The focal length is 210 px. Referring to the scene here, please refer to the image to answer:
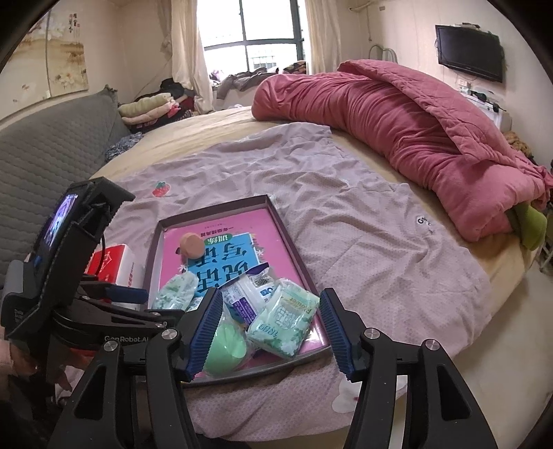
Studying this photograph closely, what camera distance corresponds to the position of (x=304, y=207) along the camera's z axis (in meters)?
0.388

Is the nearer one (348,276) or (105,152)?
(348,276)

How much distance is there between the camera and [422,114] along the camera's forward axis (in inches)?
14.68

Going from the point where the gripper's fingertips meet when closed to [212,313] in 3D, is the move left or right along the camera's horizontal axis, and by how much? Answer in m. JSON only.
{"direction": "left", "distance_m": 0.032}

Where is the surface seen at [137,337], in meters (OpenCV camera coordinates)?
(-0.091, 0.068, 0.110)

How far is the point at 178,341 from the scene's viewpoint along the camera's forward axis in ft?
0.237

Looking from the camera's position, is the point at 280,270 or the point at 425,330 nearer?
the point at 425,330

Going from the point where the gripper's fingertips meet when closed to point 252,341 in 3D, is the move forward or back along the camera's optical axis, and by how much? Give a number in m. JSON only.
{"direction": "forward", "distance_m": 0.055}

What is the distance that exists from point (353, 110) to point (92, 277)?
80.2cm

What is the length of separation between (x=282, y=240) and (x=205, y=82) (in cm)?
263.9

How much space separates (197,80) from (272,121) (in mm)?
1792

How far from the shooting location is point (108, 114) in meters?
1.124

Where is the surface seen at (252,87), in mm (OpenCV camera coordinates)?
(-284, -2021, 2376)

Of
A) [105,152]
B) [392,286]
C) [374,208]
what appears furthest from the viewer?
[105,152]

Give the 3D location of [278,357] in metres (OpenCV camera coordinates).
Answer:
(0.005, 0.126, 0.196)

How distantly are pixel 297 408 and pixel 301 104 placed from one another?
3.480ft

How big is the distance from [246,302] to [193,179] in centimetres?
44.2

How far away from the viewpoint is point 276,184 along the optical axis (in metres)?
0.479

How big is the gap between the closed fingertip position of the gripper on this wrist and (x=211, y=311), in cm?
4.4

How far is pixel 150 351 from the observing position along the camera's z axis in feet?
0.205

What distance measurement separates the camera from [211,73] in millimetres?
2370

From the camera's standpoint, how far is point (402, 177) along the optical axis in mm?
493

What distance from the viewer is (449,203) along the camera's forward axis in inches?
12.52

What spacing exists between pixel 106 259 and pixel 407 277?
0.426 meters

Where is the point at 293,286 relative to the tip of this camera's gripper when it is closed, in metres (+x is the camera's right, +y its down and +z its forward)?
(0.021, 0.017, 0.093)

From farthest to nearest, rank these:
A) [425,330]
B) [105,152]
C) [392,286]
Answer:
[105,152]
[392,286]
[425,330]

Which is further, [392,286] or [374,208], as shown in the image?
[374,208]
